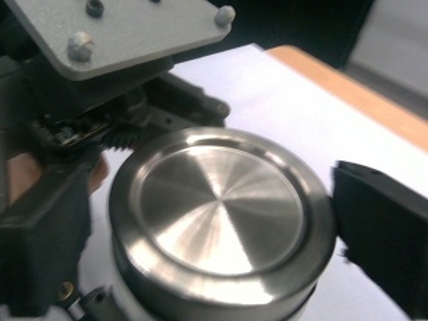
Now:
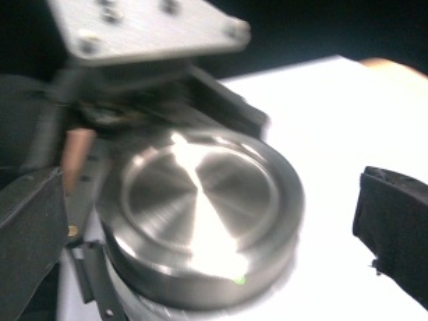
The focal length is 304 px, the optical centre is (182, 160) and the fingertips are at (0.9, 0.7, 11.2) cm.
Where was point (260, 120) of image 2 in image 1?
[222, 111]
